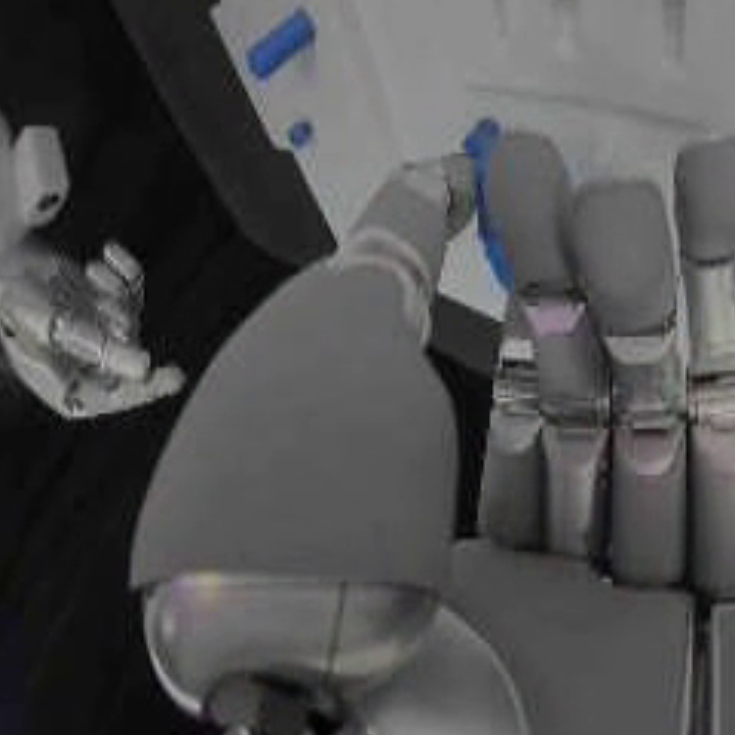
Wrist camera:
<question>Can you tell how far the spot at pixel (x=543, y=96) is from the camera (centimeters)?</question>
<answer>Approximately 13.3 cm.</answer>
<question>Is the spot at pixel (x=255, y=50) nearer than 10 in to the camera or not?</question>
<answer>Yep.</answer>
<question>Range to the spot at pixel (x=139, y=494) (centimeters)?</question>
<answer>Approximately 93.6 cm.</answer>
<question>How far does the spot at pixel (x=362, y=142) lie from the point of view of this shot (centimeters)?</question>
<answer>Approximately 22.9 cm.</answer>
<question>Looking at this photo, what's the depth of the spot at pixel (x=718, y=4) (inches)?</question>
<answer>Approximately 2.6 in.</answer>
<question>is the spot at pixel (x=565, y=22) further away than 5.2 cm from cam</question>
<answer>Yep.</answer>
